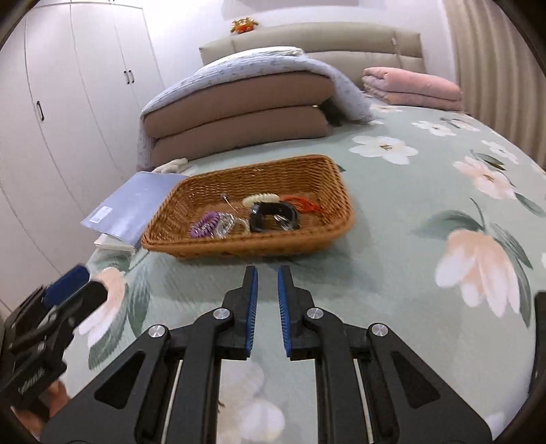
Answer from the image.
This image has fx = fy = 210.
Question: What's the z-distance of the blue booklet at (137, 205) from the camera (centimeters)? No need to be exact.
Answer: 42 centimeters.

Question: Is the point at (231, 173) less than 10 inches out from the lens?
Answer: No.

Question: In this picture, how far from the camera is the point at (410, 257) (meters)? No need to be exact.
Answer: 0.23 meters.

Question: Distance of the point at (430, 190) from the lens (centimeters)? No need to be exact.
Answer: 31 centimeters.

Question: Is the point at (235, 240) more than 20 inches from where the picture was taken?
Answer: No.

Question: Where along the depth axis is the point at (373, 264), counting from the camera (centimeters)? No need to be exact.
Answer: 23 centimeters.

